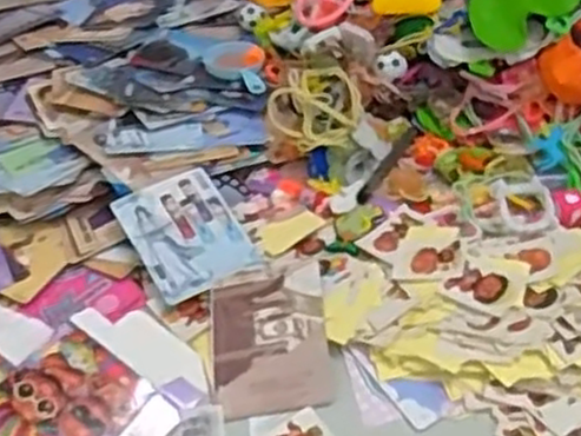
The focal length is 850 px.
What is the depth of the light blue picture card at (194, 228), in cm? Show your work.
Opposite edges: (151, 184), (211, 288)
Physical size: about 7.2 cm
Size in pixels = sqrt((211 - 151)^2 + (288 - 184)^2) = 120 px
Depth = focal length * physical size / size in pixels = 850 * 7.2 / 120 = 51.0 cm
